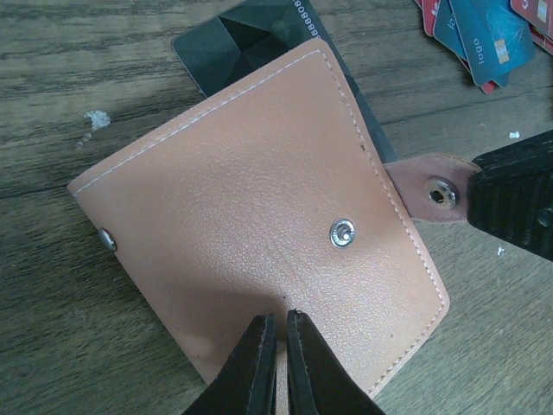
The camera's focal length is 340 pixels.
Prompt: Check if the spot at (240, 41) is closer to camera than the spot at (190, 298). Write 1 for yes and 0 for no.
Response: 0

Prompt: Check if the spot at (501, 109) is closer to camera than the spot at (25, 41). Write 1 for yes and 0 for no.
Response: 0

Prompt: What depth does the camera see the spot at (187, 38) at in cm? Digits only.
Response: 10.2

